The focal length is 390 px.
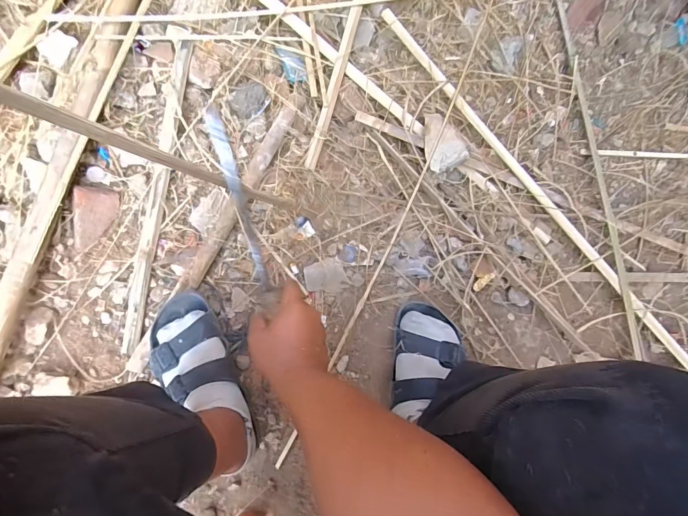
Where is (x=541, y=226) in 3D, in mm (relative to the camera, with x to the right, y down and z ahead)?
(323, -52, 644)

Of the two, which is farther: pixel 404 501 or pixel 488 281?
pixel 488 281

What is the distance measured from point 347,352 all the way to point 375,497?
38.3 centimetres

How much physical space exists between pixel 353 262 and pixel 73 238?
443 mm

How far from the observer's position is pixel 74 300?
2.043ft

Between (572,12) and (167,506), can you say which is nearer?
(167,506)

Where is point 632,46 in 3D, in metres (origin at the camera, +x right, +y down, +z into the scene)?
(0.478, -0.351, 0.652)

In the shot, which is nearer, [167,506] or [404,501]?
[404,501]

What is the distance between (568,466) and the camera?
21.8cm

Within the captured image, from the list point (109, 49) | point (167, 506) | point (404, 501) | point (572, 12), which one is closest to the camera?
point (404, 501)

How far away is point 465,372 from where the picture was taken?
478 mm

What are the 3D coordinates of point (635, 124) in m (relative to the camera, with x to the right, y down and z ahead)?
(0.482, -0.220, 0.650)

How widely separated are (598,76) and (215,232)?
681mm

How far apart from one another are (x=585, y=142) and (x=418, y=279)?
1.144 ft

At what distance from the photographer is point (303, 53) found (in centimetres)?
63.4

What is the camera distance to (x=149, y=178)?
64.2 centimetres

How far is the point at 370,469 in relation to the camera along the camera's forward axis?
26.1cm

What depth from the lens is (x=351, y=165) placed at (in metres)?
0.658

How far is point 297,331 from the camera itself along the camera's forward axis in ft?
1.442

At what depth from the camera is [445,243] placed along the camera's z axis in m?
0.641

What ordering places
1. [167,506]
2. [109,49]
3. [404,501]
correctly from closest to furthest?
[404,501] → [167,506] → [109,49]

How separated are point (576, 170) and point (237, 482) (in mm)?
742

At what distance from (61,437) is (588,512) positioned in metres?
0.312
